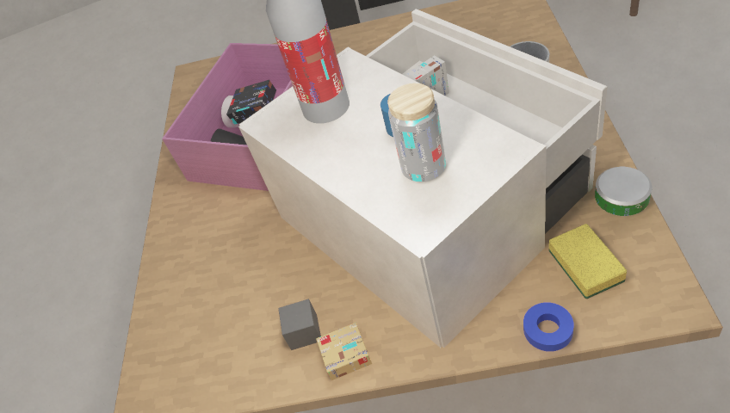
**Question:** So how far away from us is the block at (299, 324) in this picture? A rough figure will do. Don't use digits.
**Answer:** Nine hundred sixty-three millimetres.

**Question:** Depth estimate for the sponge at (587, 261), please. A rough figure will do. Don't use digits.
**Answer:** Nine hundred fifty-nine millimetres.

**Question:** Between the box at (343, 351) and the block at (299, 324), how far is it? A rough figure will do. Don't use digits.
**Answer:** Eighty millimetres.

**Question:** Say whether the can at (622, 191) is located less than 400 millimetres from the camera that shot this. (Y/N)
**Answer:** N.

